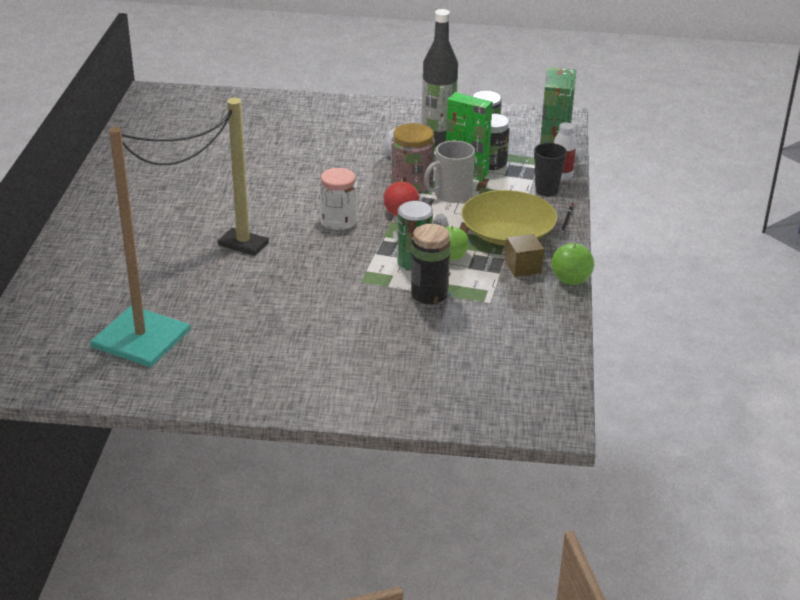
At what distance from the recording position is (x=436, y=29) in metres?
2.768

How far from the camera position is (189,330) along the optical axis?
7.669ft

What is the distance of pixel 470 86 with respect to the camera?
4.721m

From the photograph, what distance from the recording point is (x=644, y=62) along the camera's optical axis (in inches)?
193.07

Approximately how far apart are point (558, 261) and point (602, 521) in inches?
30.71

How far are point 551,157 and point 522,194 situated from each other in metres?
0.129

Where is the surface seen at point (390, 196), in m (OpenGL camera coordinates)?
(-0.019, 0.207, -2.624)

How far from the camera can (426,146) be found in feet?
8.806

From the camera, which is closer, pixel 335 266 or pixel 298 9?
pixel 335 266

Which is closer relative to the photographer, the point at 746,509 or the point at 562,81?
the point at 562,81

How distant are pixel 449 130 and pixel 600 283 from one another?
1.115 metres

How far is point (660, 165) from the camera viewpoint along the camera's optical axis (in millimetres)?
4272

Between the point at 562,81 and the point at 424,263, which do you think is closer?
the point at 424,263

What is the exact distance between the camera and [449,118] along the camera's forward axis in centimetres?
273.5

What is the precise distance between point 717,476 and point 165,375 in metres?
1.445

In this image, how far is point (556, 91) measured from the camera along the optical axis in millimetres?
2752

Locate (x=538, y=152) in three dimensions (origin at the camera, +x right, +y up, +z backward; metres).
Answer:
(0.287, 0.306, -2.723)
